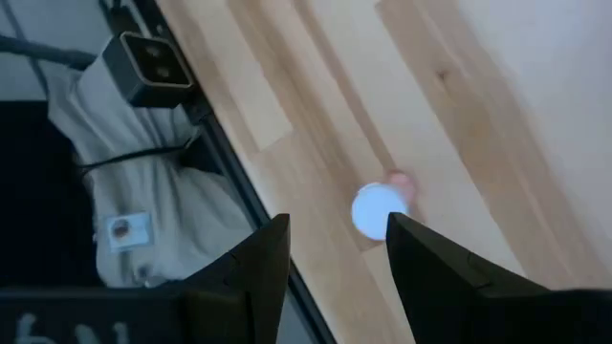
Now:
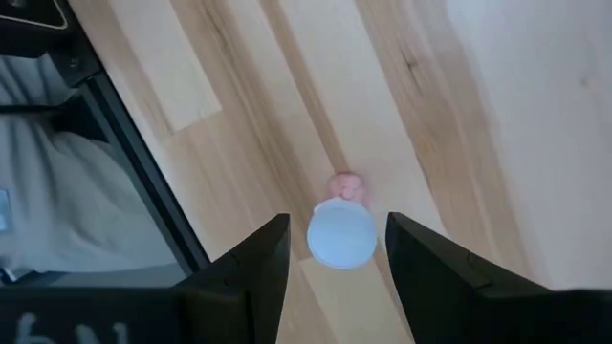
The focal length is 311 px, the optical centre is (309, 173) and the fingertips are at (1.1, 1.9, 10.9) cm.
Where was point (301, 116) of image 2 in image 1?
[354, 129]
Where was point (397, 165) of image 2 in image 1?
[440, 162]
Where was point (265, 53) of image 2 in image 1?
[323, 84]
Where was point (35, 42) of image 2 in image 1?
[173, 100]
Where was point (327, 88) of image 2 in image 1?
[373, 104]
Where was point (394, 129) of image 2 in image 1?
[435, 132]
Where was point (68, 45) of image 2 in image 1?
[191, 99]
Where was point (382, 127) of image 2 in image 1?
[422, 130]
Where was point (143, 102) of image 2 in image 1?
[239, 132]
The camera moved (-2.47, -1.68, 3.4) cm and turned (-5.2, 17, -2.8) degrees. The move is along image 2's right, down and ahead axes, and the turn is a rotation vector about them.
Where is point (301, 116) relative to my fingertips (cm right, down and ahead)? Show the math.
Match in image 1: (354, 129)
Lens distortion: small
With the camera's turn undone = (354, 129) rotated by (5.2, -17, 2.8) degrees = (264, 100)
Disparity in x = 264 - 301 = -37 px
Pixels from centre = 264 - 309 = -45 px
Depth = (focal length * move right - pixels from centre * move ahead) / disparity = (311 * (-2.47) - (-45) * 3.4) / (-37) = (-768.17 - (-153)) / (-37) = -615.17 / (-37) = 16.6 cm
Right of the camera = (x - centre x) * depth / focal length = (301 - 309) * 16.6 / 311 = -0.4 cm
Down from the camera = (y - centre y) * depth / focal length = (116 - 173) * 16.6 / 311 = -3.0 cm
Offset = (right, down, depth) - fingertips = (-0.4, -3.0, 16.6) - (1.1, 1.9, 10.9) = (-1.5, -4.9, 5.7) cm
Is that point where the fingertips would close? no
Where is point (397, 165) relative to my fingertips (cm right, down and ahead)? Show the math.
Match in image 1: (440, 162)
Lens distortion: small
With the camera's turn undone = (440, 162) rotated by (5.2, -17, 2.8) degrees = (342, 139)
Disparity in x = 342 - 397 = -55 px
Pixels from centre = 342 - 309 = 33 px
Depth = (focal length * move right - pixels from centre * move ahead) / disparity = (311 * (-2.47) - 33 * 3.4) / (-55) = (-768.17 - 112.2) / (-55) = -880.37 / (-55) = 16.0 cm
Right of the camera = (x - centre x) * depth / focal length = (397 - 309) * 16.0 / 311 = 4.5 cm
Down from the camera = (y - centre y) * depth / focal length = (165 - 173) * 16.0 / 311 = -0.4 cm
Offset = (right, down, depth) - fingertips = (4.5, -0.4, 16.0) - (1.1, 1.9, 10.9) = (3.4, -2.3, 5.1) cm
Is that point where the fingertips would close? no
